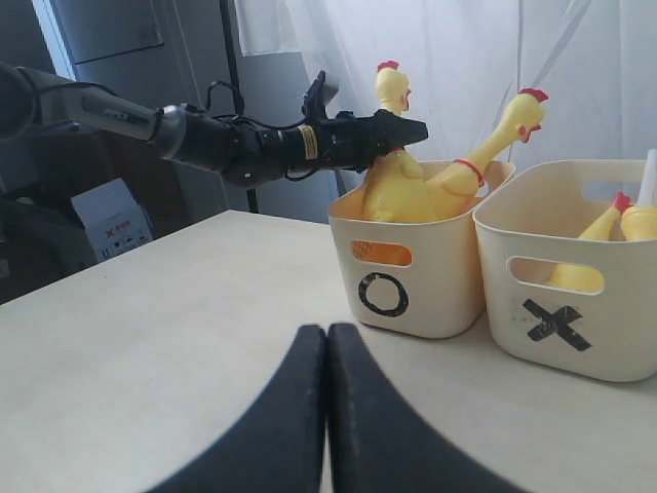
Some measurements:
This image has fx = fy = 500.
Q: Tell me how far into the scene the surface at (62,204) sits, measured from the camera. (in cm)
A: 186 cm
Q: In this picture, how far from the camera is the surface at (18,93)? (in cm)
A: 42 cm
Q: The surface at (459,180) further away than the surface at (85,32)? True or false?
A: false
Q: The surface at (59,68) is further than the surface at (432,297) by how much? (in cm)
A: 178 cm
Q: What distance separates the surface at (309,122) from the camera? (in cm)
A: 55 cm
Q: Say how far the surface at (18,93) is from the surface at (309,122). (in cm)
A: 27 cm
